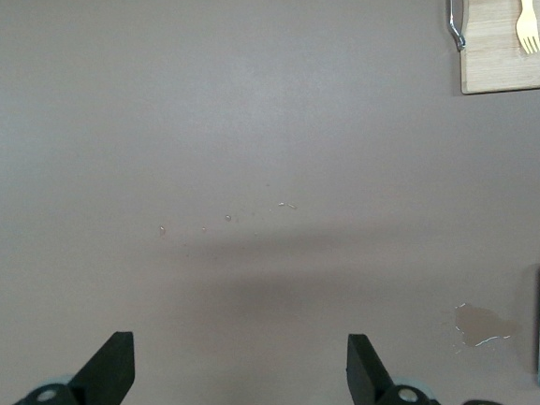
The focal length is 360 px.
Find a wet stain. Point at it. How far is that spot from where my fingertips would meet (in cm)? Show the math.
Where the fingertips would meet: pixel (242, 342), depth ≈ 16.4 cm
Wet stain: pixel (479, 325), depth ≈ 55.7 cm
Forward = object depth - fingertip depth = 55.7 - 16.4 = 39.3 cm
Right of the fingertips ≈ 34.3 cm
Down from the fingertips ≈ 12.4 cm
Straight-line distance = √(forward² + right² + down²) = √(39.3² + 34.3² + 12.4²) = 53.6 cm
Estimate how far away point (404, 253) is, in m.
0.55
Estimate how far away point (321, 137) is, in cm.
52.6
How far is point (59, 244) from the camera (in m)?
0.57
